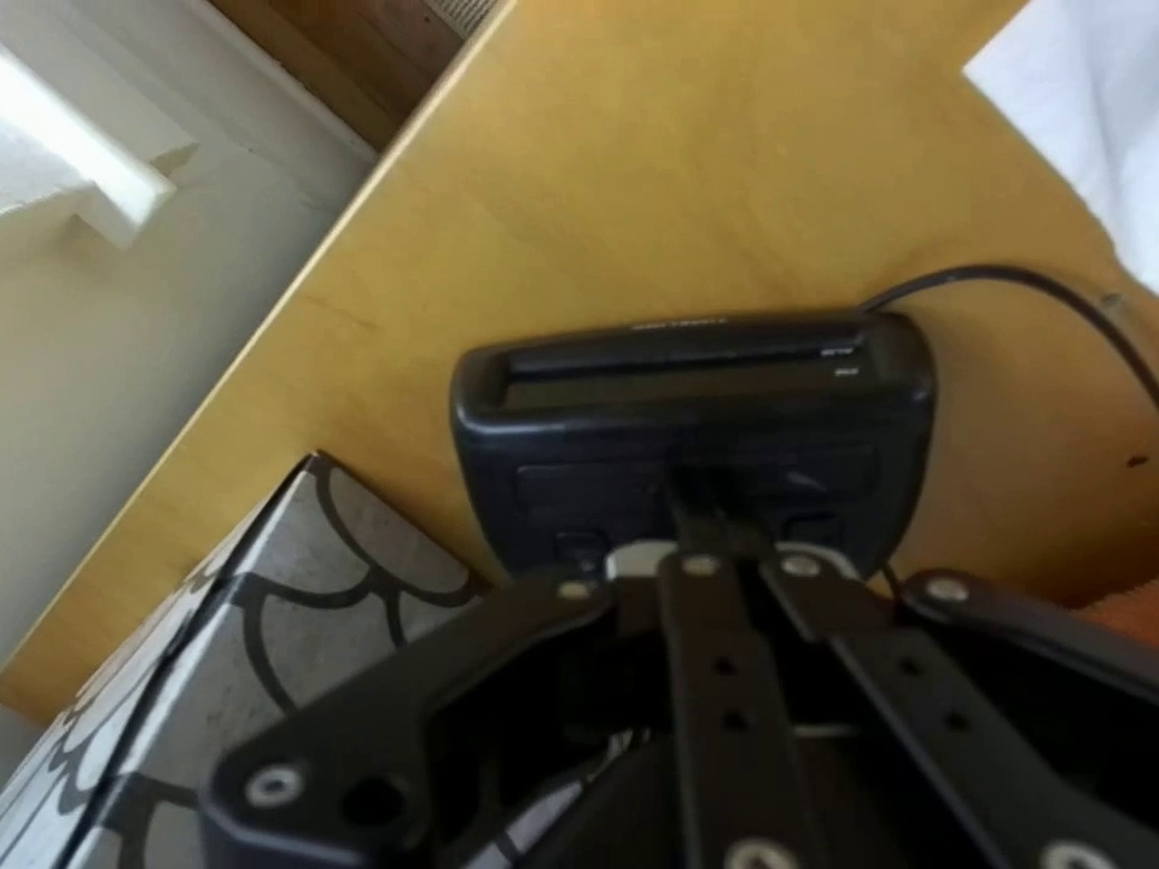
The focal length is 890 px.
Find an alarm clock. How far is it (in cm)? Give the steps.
Location: (671, 398)
Edges: (455, 443), (930, 442)
Apparent span = sqrt((930 - 455)^2 + (443 - 442)^2) = 475 px
True span: about 9.3 cm
Distance = focal length * true span / apparent span = 890 * 9.3 / 475 = 17.4 cm
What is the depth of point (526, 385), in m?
0.187
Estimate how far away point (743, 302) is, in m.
0.196
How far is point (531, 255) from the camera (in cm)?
19.3
